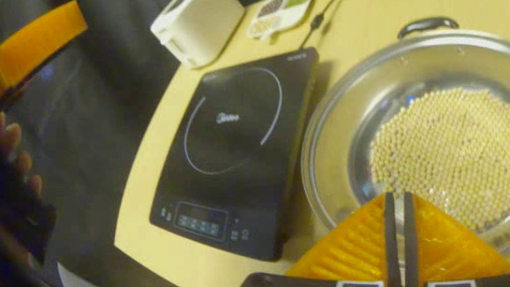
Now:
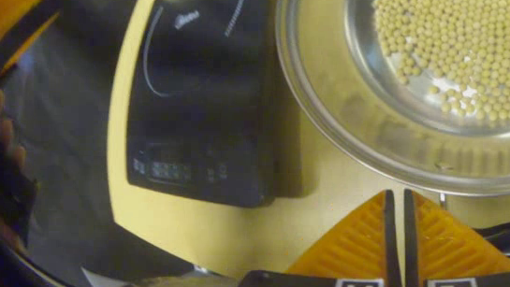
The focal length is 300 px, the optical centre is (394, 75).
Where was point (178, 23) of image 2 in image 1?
[219, 119]
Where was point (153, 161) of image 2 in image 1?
[182, 214]
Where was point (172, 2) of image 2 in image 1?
[215, 97]
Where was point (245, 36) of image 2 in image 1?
[275, 147]
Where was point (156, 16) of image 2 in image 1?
[199, 102]
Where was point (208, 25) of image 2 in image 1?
[246, 128]
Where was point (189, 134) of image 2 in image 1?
[221, 205]
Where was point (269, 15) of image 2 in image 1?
[295, 135]
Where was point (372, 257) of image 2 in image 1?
on the gripper
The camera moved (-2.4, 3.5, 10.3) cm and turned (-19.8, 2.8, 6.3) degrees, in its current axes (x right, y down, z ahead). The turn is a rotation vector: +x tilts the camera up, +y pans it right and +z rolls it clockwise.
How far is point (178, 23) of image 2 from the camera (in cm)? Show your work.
Same point in image 1: (219, 119)
Lens distortion: too large to triangulate
Depth ~ 27.7 cm
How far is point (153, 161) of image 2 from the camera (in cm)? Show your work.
Same point in image 1: (182, 214)
Lens distortion: too large to triangulate
Depth ~ 22.3 cm
